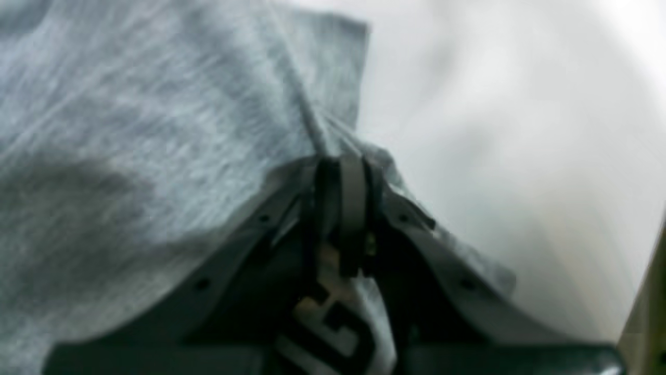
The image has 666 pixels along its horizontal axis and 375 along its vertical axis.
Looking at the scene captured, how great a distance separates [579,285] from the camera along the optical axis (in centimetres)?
14.5

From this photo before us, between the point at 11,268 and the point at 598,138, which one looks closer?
the point at 11,268

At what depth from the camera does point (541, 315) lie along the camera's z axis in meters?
0.137

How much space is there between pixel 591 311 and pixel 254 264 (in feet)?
0.579

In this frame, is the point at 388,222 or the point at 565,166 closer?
the point at 388,222

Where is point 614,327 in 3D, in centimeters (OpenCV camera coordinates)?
(14.7, 7.3, 14.8)

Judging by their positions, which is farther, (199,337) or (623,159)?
(623,159)

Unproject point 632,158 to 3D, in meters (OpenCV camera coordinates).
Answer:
(0.175, -0.019, 0.165)

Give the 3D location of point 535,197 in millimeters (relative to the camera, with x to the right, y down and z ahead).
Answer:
(103, 3, 147)

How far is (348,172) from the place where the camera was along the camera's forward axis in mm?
95

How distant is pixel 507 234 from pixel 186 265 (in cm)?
14.5

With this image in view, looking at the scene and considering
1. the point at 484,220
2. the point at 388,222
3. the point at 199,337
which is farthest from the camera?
the point at 484,220

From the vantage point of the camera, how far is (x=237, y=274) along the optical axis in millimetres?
64

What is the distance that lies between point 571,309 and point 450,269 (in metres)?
0.128

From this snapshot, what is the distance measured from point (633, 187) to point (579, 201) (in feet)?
0.140

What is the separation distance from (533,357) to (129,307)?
0.114 meters

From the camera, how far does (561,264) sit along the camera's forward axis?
0.473ft

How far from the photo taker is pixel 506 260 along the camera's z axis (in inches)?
5.48

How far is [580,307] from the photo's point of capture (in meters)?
0.144

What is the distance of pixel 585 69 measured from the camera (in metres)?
0.164

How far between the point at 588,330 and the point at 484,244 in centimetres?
7.5

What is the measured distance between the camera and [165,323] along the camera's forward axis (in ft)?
0.169

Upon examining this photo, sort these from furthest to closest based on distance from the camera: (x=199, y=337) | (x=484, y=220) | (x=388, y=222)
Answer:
1. (x=484, y=220)
2. (x=388, y=222)
3. (x=199, y=337)
